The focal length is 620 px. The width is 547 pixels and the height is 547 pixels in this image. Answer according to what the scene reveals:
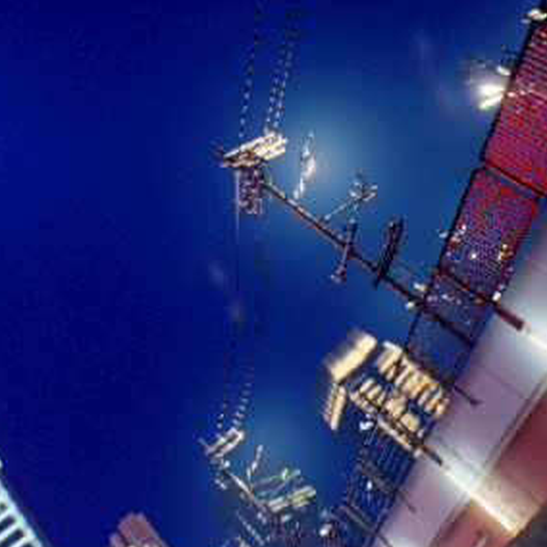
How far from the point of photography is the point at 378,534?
59.8ft

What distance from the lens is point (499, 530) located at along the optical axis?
14.0 m

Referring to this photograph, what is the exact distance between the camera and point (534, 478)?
12.3m

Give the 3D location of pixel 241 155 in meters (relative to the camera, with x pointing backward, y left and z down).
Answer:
(-16.30, 0.78, -3.28)

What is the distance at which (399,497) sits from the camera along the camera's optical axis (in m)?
16.4

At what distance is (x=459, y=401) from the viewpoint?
12832 millimetres

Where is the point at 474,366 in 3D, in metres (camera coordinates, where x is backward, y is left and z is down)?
(-11.98, -3.95, 1.71)

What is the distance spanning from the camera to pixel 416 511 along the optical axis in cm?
1615

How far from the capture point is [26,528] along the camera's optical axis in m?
75.3

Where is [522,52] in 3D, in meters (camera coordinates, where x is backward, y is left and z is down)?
(-7.95, -3.46, -3.08)

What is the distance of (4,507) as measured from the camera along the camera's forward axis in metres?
76.6

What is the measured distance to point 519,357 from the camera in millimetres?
11003
